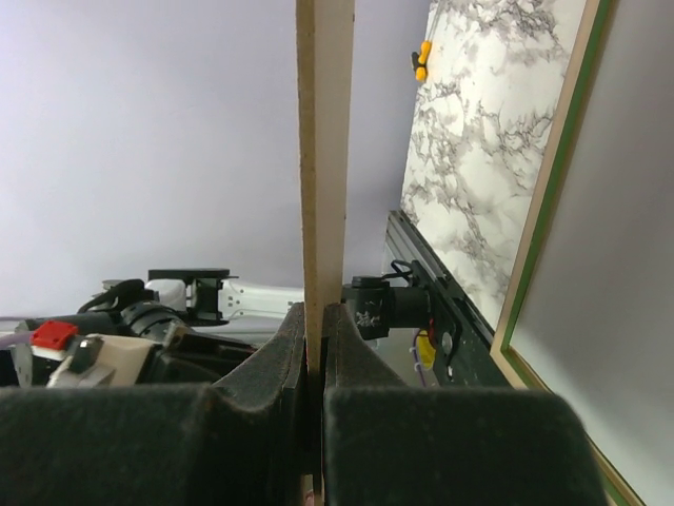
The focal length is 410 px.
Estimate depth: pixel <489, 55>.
46.8 cm
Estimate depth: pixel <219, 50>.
69.7 cm
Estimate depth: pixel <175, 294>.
58.0 cm
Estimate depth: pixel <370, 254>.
90.9 cm
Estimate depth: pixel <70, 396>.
3.4 cm
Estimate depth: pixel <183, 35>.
68.2 cm
